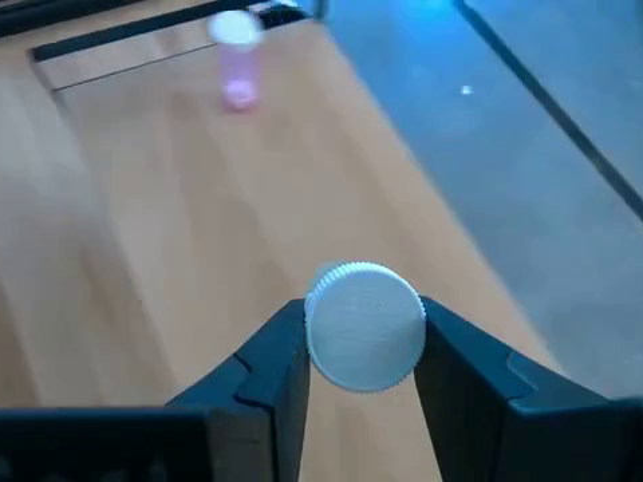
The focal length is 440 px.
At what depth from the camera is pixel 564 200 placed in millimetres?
1531

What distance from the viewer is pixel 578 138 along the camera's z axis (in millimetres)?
1658

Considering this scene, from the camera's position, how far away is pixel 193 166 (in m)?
0.27

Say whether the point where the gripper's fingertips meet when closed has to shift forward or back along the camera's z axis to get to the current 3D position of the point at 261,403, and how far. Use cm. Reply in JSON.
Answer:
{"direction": "back", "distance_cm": 5.1}

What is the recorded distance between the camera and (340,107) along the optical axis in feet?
1.00

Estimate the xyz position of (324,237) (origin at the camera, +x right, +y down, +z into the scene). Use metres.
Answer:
(0.002, -0.002, 0.264)

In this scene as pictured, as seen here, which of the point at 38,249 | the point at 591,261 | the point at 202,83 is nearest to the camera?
the point at 202,83

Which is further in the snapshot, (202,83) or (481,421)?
(202,83)

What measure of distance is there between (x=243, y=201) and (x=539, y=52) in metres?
1.99

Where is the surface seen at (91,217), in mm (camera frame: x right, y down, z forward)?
(-216, -22, 408)

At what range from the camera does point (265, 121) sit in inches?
11.48

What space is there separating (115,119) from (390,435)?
0.25 m

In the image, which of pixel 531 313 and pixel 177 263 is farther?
pixel 531 313

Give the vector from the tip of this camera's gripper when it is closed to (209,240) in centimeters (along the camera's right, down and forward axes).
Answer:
(-7.6, -1.9, 14.6)

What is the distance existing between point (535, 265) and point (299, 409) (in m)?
1.50

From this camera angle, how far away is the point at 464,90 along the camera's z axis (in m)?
1.69

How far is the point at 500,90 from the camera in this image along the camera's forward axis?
5.616 ft

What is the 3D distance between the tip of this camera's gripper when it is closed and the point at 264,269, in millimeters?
149

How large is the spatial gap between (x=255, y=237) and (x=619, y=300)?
1.53 meters

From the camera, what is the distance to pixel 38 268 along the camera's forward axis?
383 mm

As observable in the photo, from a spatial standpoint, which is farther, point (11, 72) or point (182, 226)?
point (11, 72)

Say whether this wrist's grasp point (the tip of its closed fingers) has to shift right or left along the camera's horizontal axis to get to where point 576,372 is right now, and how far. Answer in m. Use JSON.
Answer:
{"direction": "right", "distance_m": 0.747}

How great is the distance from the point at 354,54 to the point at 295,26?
150.7 centimetres

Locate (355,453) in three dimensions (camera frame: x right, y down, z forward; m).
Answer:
(0.017, 0.108, 0.221)

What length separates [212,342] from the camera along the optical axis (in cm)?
23.5

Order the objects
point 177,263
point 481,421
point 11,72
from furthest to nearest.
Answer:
point 11,72 > point 177,263 > point 481,421

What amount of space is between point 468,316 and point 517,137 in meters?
1.57
